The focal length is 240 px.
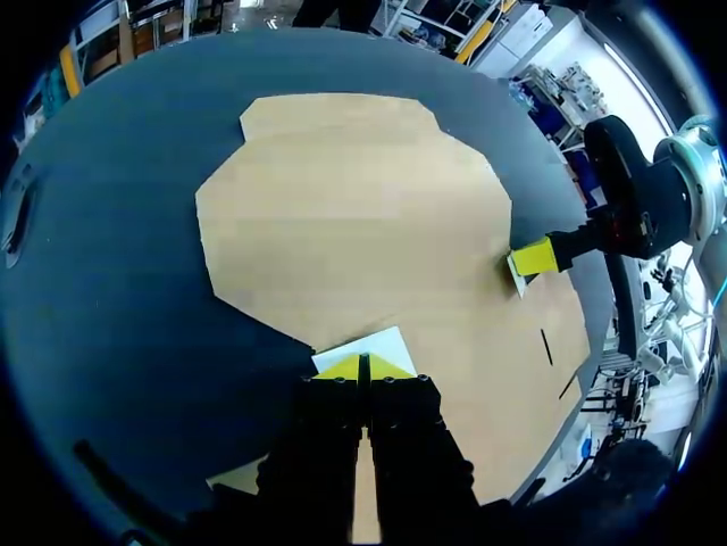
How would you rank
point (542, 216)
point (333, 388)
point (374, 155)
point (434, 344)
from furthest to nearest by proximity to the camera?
1. point (542, 216)
2. point (374, 155)
3. point (434, 344)
4. point (333, 388)

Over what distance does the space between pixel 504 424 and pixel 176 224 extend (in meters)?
0.264

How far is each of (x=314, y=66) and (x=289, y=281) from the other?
229mm

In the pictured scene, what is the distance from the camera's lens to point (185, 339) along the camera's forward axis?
0.089m

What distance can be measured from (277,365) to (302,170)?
11.3cm

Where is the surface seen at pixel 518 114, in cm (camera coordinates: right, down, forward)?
(35.6, -35.5, 38.9)

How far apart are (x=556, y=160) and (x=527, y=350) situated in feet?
1.635

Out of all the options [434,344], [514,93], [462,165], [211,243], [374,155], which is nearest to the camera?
[211,243]

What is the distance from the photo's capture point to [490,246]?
0.178m

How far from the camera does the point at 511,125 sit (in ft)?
1.055

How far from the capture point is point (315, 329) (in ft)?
0.371

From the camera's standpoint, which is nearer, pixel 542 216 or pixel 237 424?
pixel 237 424

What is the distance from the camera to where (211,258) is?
0.103 meters

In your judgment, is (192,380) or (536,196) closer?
(192,380)

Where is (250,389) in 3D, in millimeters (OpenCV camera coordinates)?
(-55, 58, 94)

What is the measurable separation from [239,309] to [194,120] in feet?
0.493

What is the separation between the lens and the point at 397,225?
149 millimetres

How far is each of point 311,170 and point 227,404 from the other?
0.141 meters

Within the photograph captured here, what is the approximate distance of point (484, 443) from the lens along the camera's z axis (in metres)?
0.125

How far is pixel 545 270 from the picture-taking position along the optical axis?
0.457ft

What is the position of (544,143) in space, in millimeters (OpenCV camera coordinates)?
(425, -292, 394)

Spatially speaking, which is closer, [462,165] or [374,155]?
[374,155]

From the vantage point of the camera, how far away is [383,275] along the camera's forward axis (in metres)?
0.135
